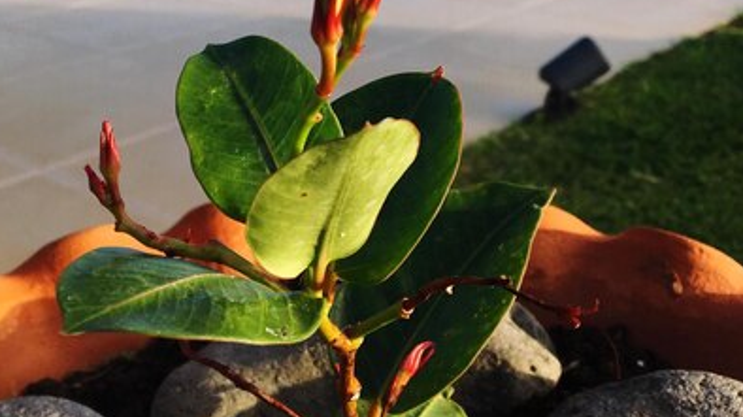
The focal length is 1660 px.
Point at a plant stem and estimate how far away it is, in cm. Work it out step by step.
Location: (449, 289)
Edges: (344, 329), (596, 302)
Span in pixels = √((596 − 344)² + (329 − 302)²) = 253 px
Actual span ≈ 6.5 cm
Depth = focal length × actual span ÷ span in pixels = 1660 × 6.5 ÷ 253 = 42.6 cm
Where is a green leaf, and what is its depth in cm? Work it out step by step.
Location: (180, 300)
Edges: (59, 283), (319, 319)
Span in pixels = √((319 − 59)² + (319 − 283)²) = 262 px
Actual span ≈ 6.2 cm
Depth = focal length × actual span ÷ span in pixels = 1660 × 6.2 ÷ 262 = 39.3 cm
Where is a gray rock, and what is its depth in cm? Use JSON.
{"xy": [236, 414], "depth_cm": 57.3}
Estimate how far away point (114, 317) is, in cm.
37.9
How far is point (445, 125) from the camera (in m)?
0.434
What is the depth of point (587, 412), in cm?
54.6
